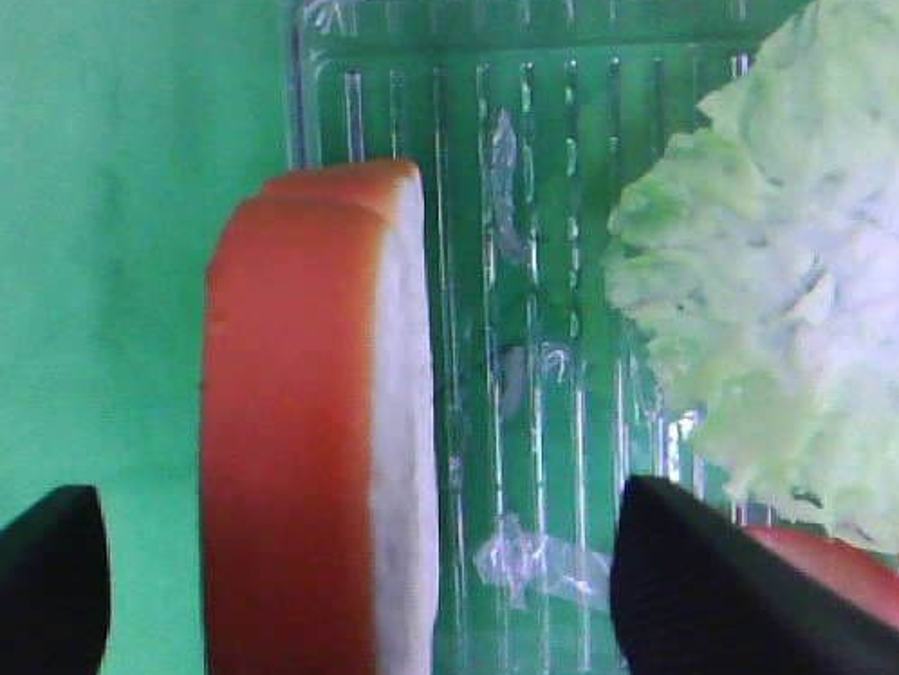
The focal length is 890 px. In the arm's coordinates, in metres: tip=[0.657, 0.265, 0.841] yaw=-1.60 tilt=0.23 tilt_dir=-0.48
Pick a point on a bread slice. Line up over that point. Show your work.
Bread slice: pixel (316, 459)
Spot straight below the gripper: (357, 544)
Error right in the image: about -0.008 m
Error up in the image: about 0.021 m
Image right, in the arm's axes = (cos(yaw), sin(yaw)) = (cos(-1.60), sin(-1.60)) = (-0.029, -1.000)
Image up, in the arm's axes = (-sin(yaw), cos(yaw)) = (1.000, -0.029)
Move = error right * image right + error up * image up = -0.008 * (-0.029, -1.000) + 0.021 * (1.000, -0.029) = (0.021, 0.007) m
Goal = tip + move = (0.657, 0.265) + (0.021, 0.007) = (0.678, 0.272) m
Length of the move = sqrt(0.021^2 + 0.007^2) = 0.022 m
Lined up already (within 0.02 m)? 0.022 >= 0.02, so no
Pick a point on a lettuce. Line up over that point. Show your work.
Lettuce: pixel (795, 260)
Spot straight below the gripper: (357, 544)
Error right in the image: about 0.100 m
Error up in the image: about 0.033 m
Image right, in the arm's axes = (cos(yaw), sin(yaw)) = (cos(-1.60), sin(-1.60)) = (-0.029, -1.000)
Image up, in the arm's axes = (-sin(yaw), cos(yaw)) = (1.000, -0.029)
Move = error right * image right + error up * image up = 0.100 * (-0.029, -1.000) + 0.033 * (1.000, -0.029) = (0.030, -0.101) m
Goal = tip + move = (0.657, 0.265) + (0.030, -0.101) = (0.687, 0.164) m
Length of the move = sqrt(0.030^2 + (-0.101)^2) = 0.105 m
Lined up already (within 0.02 m)? 0.105 >= 0.02, so no
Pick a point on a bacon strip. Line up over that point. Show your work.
Bacon strip: pixel (849, 576)
Spot straight below the gripper: (357, 544)
Error right in the image: about 0.125 m
Error up in the image: about -0.041 m
Image right, in the arm's axes = (cos(yaw), sin(yaw)) = (cos(-1.60), sin(-1.60)) = (-0.029, -1.000)
Image up, in the arm's axes = (-sin(yaw), cos(yaw)) = (1.000, -0.029)
Move = error right * image right + error up * image up = 0.125 * (-0.029, -1.000) + (-0.041) * (1.000, -0.029) = (-0.045, -0.124) m
Goal = tip + move = (0.657, 0.265) + (-0.045, -0.124) = (0.612, 0.141) m
Length of the move = sqrt((-0.045)^2 + (-0.124)^2) = 0.132 m
Lined up already (within 0.02 m)? 0.132 >= 0.02, so no
